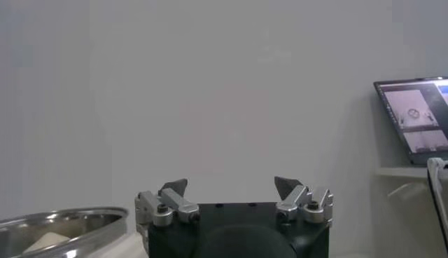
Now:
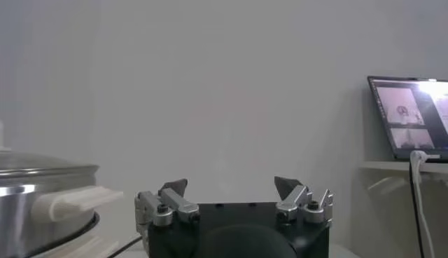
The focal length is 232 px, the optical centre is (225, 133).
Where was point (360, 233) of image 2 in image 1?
[385, 240]
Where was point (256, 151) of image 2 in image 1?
[271, 169]
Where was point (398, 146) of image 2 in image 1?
[413, 150]
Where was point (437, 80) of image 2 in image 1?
[444, 78]
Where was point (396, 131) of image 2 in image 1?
[409, 135]
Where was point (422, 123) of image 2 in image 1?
[435, 123]
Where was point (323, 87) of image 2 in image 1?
[330, 98]
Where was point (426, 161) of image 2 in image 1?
[444, 167]
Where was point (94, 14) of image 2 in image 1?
[103, 54]
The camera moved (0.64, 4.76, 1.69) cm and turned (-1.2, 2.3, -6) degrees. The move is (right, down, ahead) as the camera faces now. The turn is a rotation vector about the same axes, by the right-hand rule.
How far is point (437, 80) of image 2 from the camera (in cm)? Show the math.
Match in image 1: (444, 78)
Lens distortion: small
Without the rotation = (444, 78) rotated by (1.2, -2.3, 6) degrees = (432, 97)
Parallax in y = 97 − 80 = 17 px
Pixels from centre = 97 − 133 = -36 px
Depth = (focal length × move down − pixels from centre × move ahead) / parallax = (232 × 4.76 − (-36) × 1.69) / 17 = (1104.32 − (-60.84)) / 17 = 1165.16 / 17 = 68.5 cm
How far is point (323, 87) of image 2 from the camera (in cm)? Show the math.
Match in image 1: (330, 98)
Lens distortion: small
Without the rotation = (330, 98) rotated by (1.2, -2.3, 6) degrees = (323, 104)
Parallax in y = 104 − 87 = 17 px
Pixels from centre = 104 − 133 = -29 px
Depth = (focal length × move down − pixels from centre × move ahead) / parallax = (232 × 4.76 − (-29) × 1.69) / 17 = (1104.32 − (-49.01)) / 17 = 1153.33 / 17 = 67.8 cm
